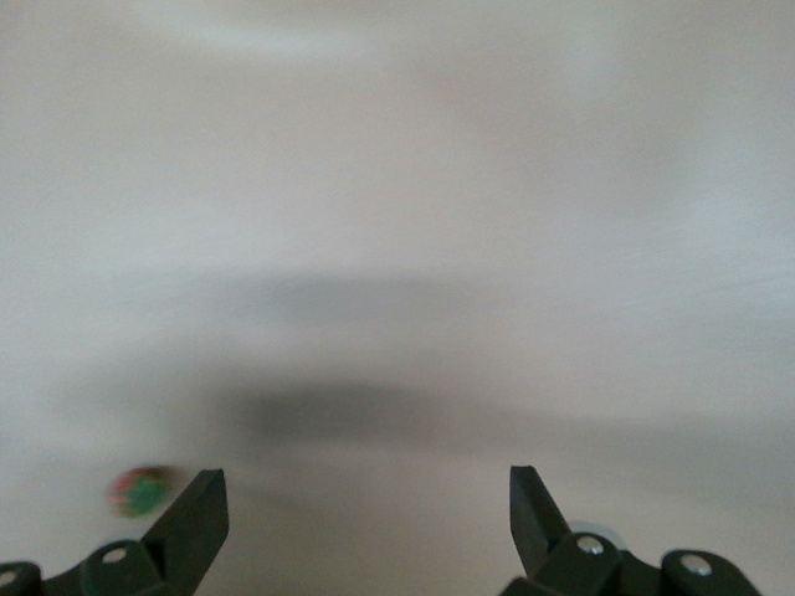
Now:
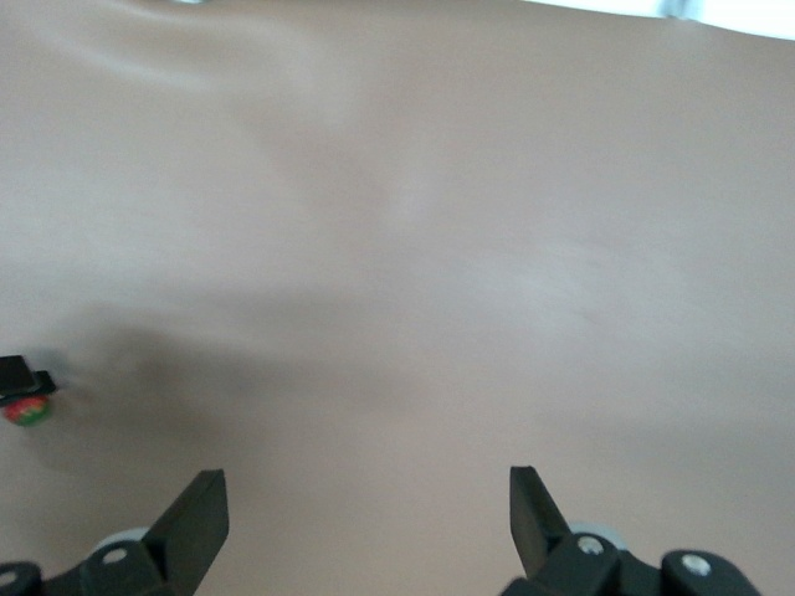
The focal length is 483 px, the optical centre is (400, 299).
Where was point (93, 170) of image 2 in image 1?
[245, 207]
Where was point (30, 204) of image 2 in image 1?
[168, 265]
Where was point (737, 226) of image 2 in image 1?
out of view
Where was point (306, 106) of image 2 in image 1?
[569, 56]
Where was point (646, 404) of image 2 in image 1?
out of view
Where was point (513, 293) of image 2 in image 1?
out of view
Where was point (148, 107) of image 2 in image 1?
[314, 101]
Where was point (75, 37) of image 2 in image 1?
[210, 21]
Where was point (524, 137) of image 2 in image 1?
out of view
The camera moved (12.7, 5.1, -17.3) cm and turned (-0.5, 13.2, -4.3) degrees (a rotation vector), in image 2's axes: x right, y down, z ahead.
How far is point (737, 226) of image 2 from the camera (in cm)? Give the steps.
Same point in image 1: out of view, so can't triangulate
Depth ~ 44.6 cm
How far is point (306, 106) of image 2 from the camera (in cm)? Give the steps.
Same point in image 1: (569, 56)
Lens distortion: small
Without the rotation = (569, 56) rotated by (0.5, -13.2, 4.3) degrees = (469, 73)
Disparity in x = 469 - 306 = 163 px
Pixels from centre = 469 - 400 = 69 px
Depth = (focal length * move right - pixels from centre * move ahead) / disparity = (483 * 12.7 - 69 * (-17.3)) / 163 = (6134.1 - (-1193.7)) / 163 = 7327.8 / 163 = 45.0 cm
